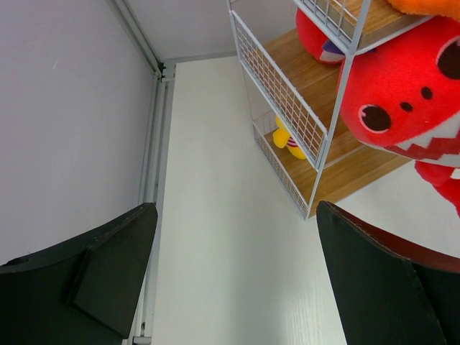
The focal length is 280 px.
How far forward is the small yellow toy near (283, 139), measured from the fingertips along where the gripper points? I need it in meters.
0.283 m
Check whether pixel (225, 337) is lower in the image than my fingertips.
yes
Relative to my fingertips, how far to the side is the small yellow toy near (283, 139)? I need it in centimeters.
8.4 cm right
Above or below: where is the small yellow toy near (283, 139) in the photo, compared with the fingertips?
above
